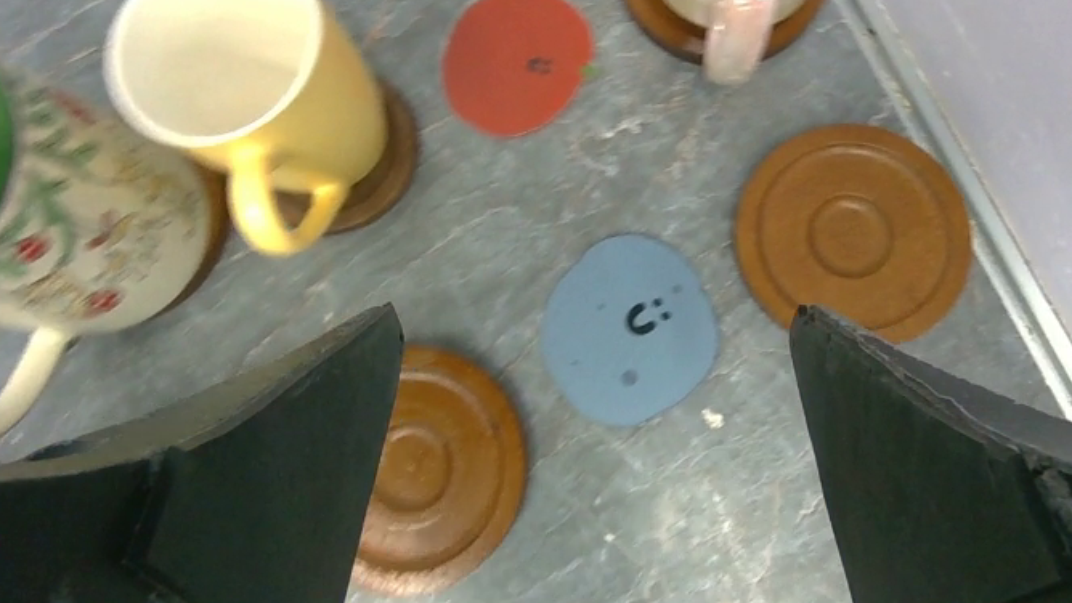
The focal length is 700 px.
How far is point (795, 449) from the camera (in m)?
0.32
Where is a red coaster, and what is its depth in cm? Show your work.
Position in the image: (517, 50)
Opposite edges: (457, 22), (571, 97)
Span in pixels = √((571 - 457)² + (97 - 22)²) = 136 px
Physical span ≈ 7.5 cm
Depth = focal length × physical span / span in pixels = 700 × 7.5 / 136 = 38.6 cm
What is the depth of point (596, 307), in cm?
33.3
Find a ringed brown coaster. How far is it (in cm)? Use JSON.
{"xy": [668, 29], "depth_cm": 35.2}
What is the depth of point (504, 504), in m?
0.31
